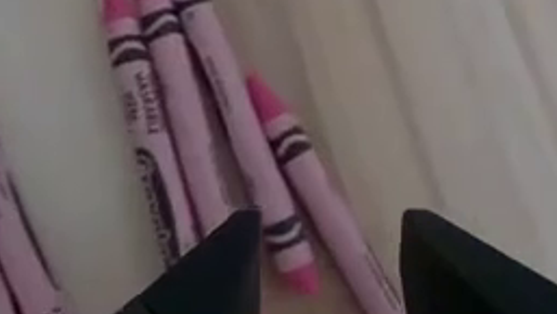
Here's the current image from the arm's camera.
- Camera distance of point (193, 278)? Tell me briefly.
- The estimated depth of point (193, 278) from the camera is 3.2 inches.
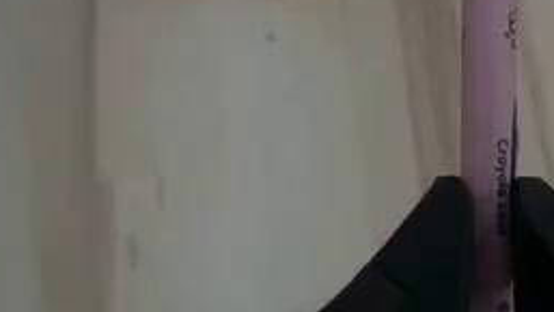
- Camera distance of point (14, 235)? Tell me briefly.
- The estimated depth of point (14, 235) from the camera is 10.3 inches.
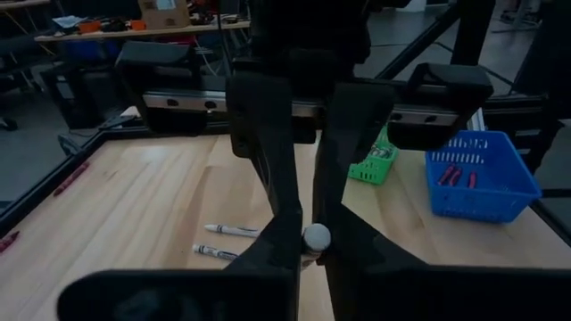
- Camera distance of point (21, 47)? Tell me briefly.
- The estimated depth of point (21, 47) from the camera is 119.4 inches.
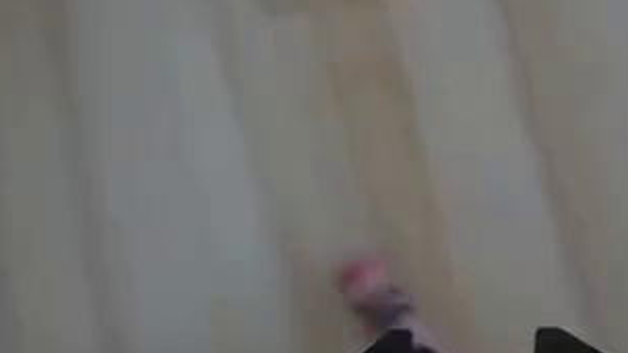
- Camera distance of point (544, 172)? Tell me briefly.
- The estimated depth of point (544, 172) from the camera is 5.5 inches.
